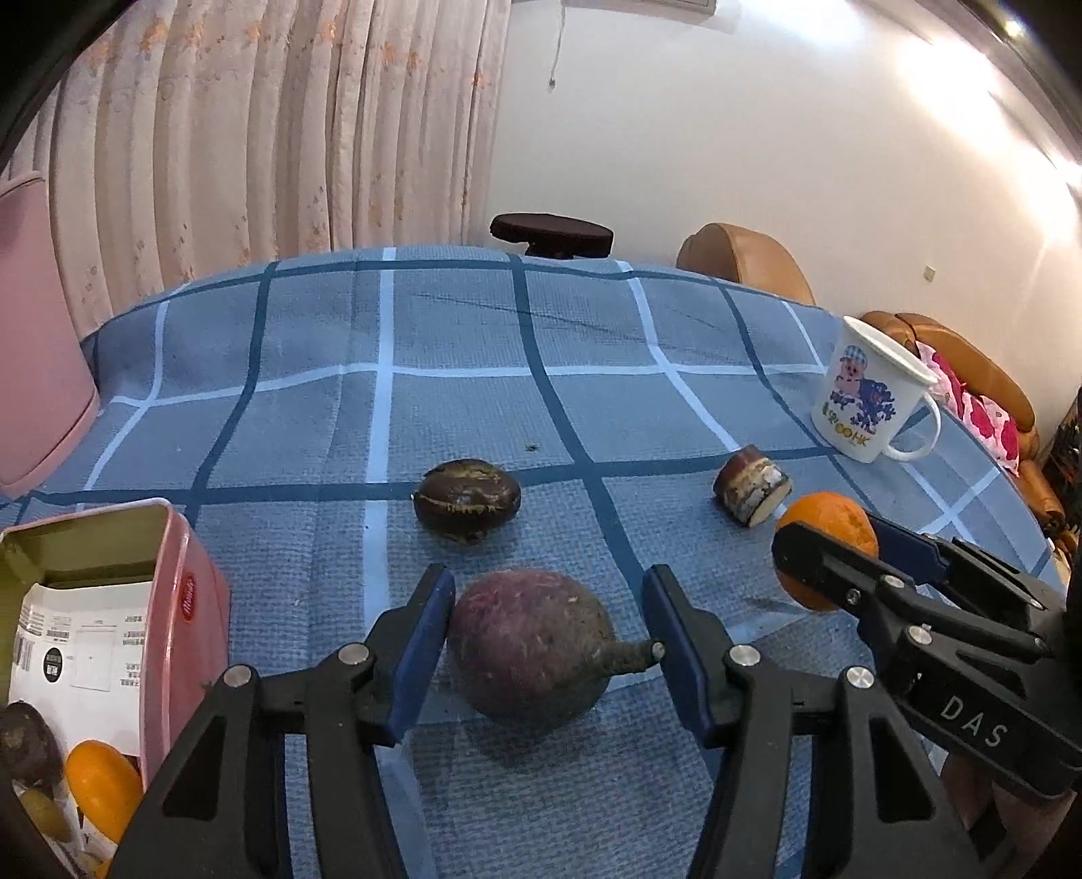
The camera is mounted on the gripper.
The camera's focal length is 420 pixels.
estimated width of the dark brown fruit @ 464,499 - 38 millimeters
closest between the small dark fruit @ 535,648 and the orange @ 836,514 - The small dark fruit
